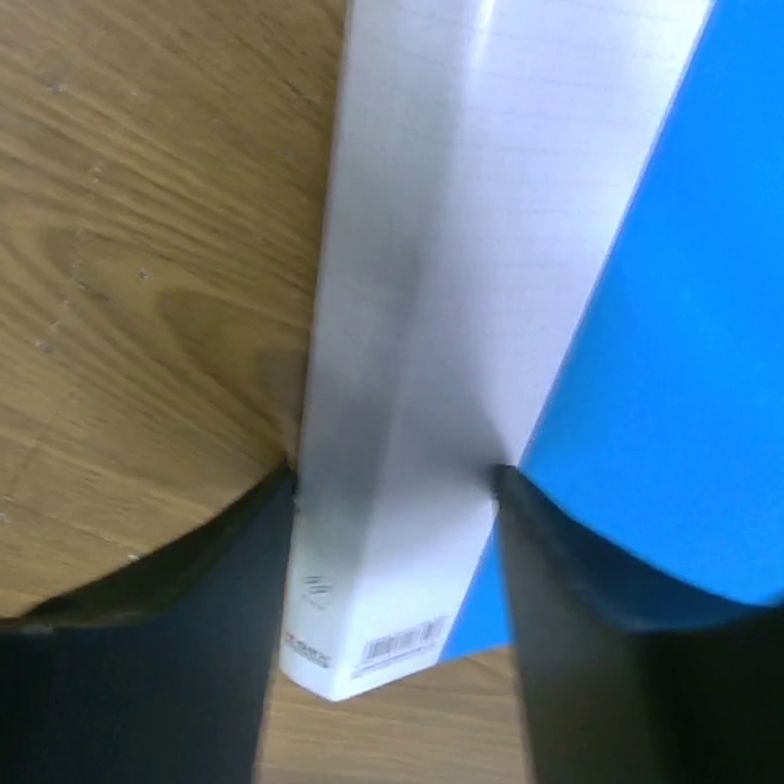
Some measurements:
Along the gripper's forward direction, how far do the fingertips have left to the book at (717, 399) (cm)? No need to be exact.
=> around 2 cm
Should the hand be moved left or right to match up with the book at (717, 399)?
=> right
